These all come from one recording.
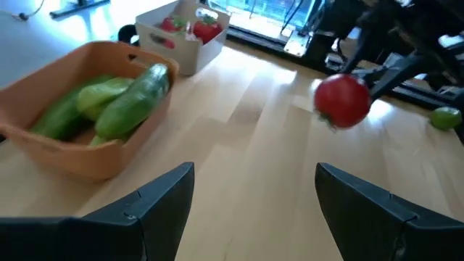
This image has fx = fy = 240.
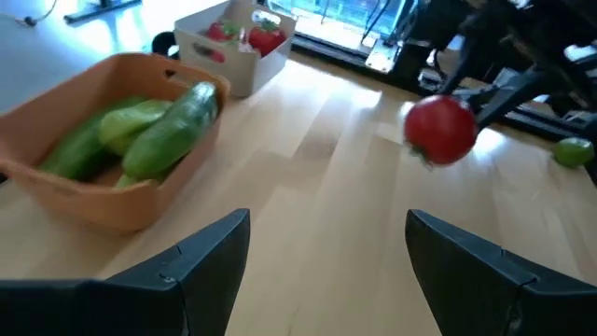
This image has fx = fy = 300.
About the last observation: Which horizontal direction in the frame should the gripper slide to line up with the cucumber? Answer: Left
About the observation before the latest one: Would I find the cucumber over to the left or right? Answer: Left
